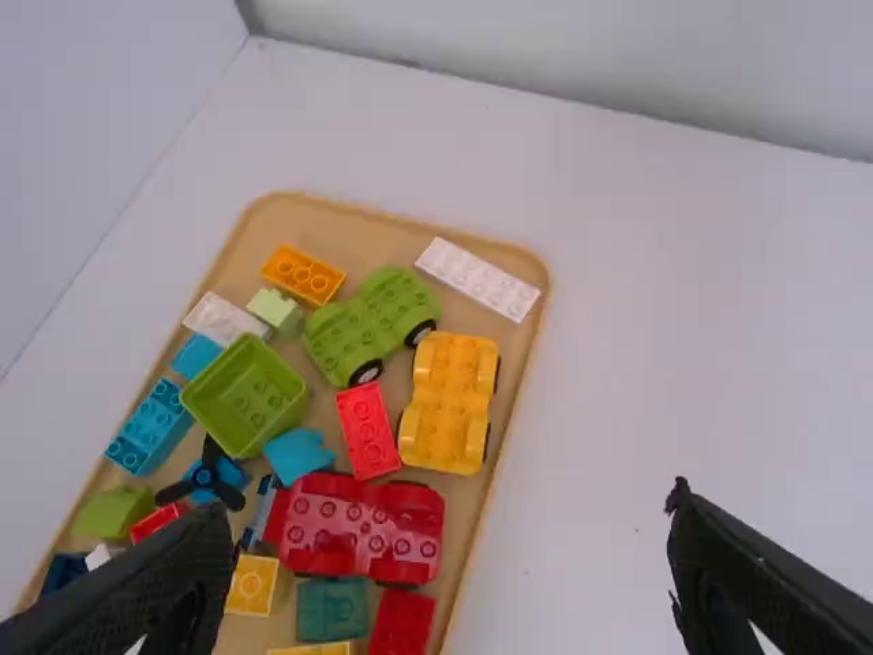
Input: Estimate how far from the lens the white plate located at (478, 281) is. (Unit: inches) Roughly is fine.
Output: 16 in
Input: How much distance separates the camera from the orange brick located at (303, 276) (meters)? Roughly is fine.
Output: 0.41 m
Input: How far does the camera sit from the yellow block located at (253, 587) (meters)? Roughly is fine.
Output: 0.32 m
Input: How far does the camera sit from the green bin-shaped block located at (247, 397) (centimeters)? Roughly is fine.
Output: 37 cm
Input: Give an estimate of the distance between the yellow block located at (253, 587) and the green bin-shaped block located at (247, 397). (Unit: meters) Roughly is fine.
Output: 0.12 m
